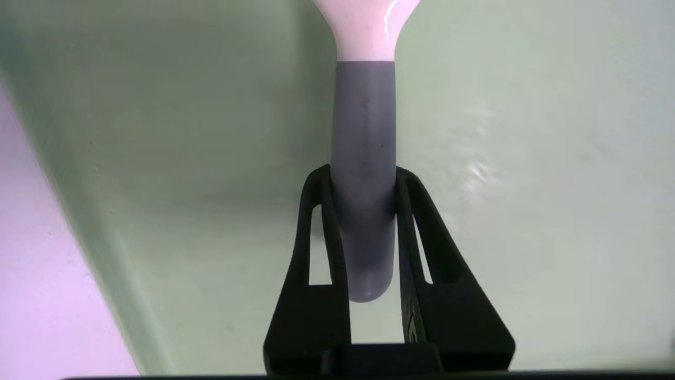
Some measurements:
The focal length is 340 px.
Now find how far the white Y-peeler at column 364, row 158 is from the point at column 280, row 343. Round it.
~6 cm
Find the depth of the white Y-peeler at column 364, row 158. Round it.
~11 cm
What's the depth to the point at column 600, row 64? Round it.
~13 cm
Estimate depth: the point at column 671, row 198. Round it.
~16 cm
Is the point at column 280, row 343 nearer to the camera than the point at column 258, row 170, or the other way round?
the point at column 280, row 343
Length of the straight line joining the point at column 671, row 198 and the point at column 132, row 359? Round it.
~28 cm
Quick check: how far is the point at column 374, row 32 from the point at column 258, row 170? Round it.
~7 cm
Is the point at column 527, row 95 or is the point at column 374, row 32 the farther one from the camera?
the point at column 527, row 95
